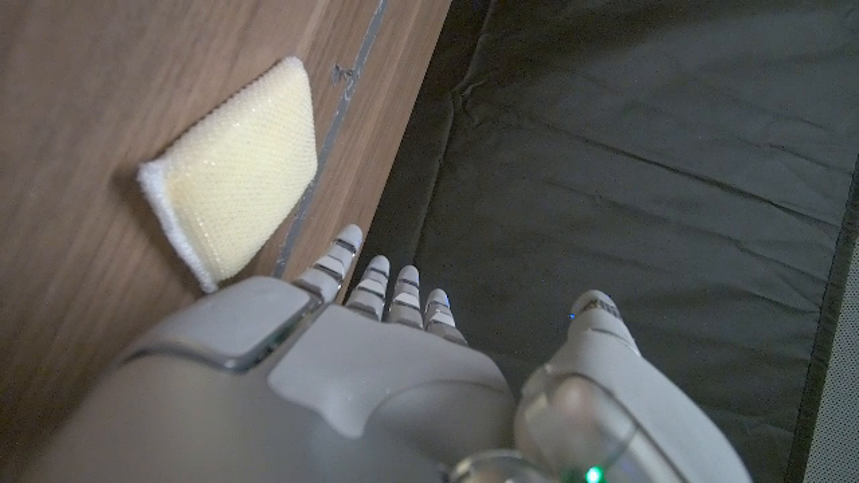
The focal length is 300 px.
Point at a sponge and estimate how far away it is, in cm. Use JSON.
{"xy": [224, 183], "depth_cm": 13.3}
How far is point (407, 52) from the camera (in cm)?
40.0
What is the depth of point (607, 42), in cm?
55.4
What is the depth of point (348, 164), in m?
0.32
